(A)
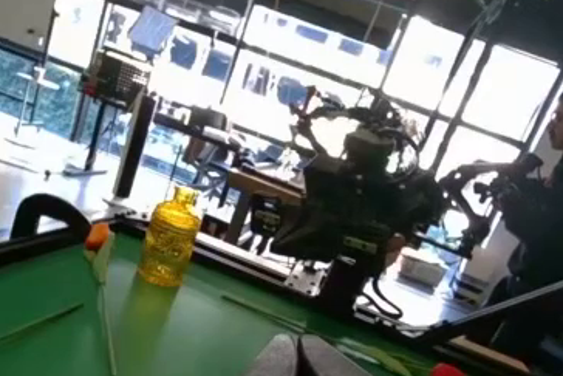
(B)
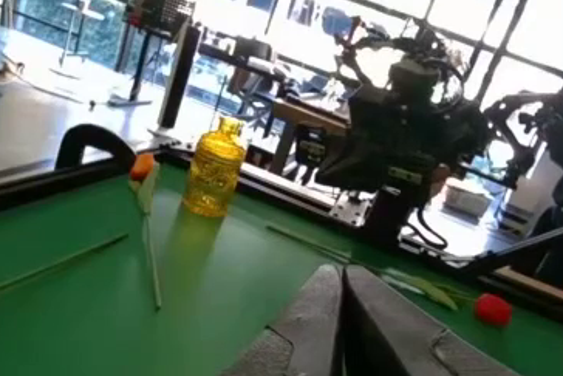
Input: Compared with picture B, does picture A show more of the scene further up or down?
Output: up
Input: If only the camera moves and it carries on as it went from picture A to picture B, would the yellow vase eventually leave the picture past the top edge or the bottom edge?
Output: the top edge
